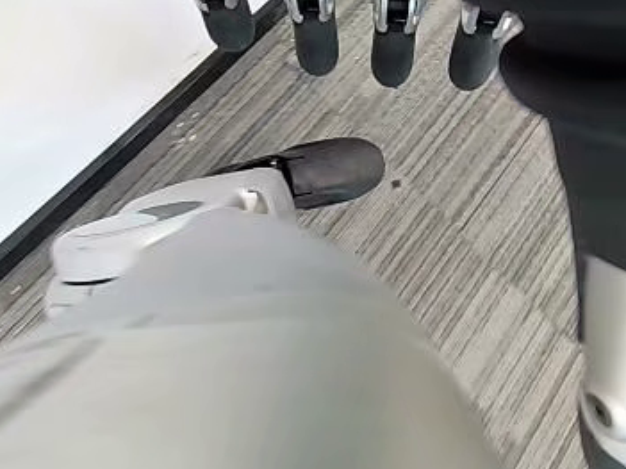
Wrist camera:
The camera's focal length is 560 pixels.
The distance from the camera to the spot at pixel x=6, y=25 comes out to 0.457 m.
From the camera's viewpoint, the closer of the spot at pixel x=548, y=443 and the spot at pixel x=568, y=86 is the spot at pixel x=568, y=86.
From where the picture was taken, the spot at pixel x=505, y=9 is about 0.063 m away.
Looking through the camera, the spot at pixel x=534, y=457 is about 0.697 m away.
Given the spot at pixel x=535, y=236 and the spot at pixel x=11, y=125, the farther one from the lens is the spot at pixel x=535, y=236.
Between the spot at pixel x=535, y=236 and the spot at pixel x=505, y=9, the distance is 0.736 m.
